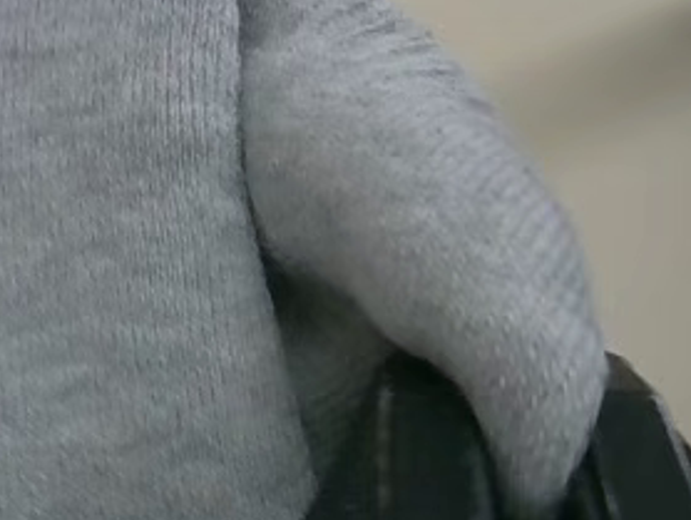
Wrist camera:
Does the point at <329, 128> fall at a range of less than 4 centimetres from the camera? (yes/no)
no
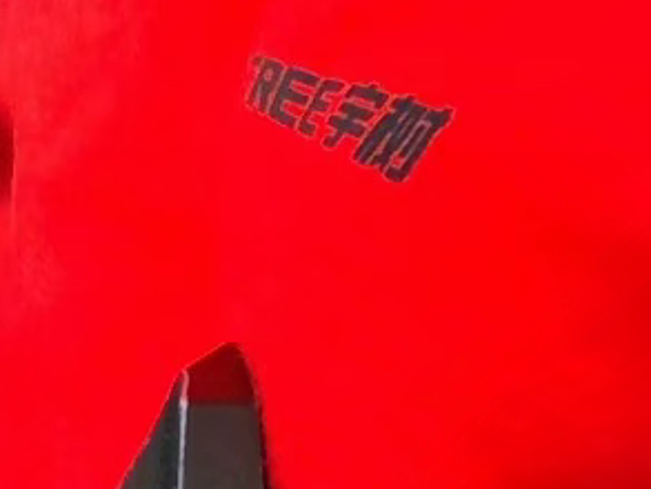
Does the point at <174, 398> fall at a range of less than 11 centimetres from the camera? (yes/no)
yes
